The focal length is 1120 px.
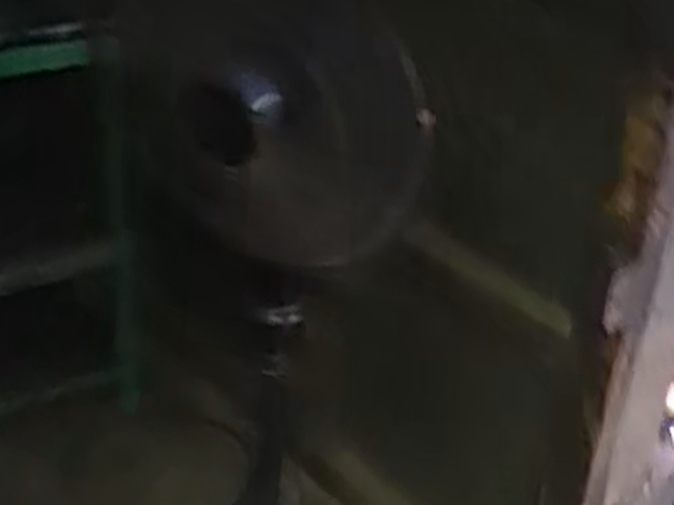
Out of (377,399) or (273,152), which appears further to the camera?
(377,399)

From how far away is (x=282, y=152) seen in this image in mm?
1259

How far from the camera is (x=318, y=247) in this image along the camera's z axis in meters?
1.302

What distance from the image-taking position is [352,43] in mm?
1180

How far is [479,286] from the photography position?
154.2 cm

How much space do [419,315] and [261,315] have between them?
0.262 metres

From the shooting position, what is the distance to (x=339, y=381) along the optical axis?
183.1cm

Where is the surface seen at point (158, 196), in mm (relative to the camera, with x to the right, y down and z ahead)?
(-239, -75, 1525)

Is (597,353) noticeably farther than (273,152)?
Yes

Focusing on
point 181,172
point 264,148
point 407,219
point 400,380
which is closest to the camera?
point 264,148

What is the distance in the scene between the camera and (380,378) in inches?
69.92

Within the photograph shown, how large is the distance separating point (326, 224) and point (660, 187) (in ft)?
1.246

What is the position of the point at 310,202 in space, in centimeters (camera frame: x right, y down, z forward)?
(-3.1, -5.8, 129.6)

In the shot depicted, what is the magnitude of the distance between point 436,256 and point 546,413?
27.1cm

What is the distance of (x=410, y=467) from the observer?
185.9 cm

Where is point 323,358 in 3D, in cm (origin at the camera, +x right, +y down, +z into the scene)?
(-2.2, 17.0, 180.0)

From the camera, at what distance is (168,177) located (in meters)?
1.436

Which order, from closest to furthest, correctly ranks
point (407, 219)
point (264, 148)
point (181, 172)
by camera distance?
1. point (264, 148)
2. point (181, 172)
3. point (407, 219)

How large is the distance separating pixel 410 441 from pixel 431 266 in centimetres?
38.6

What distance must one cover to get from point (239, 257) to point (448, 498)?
2.185 ft

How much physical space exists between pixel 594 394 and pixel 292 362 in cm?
54.8

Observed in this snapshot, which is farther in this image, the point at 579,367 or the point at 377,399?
the point at 377,399

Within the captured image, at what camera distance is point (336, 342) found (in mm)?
1763
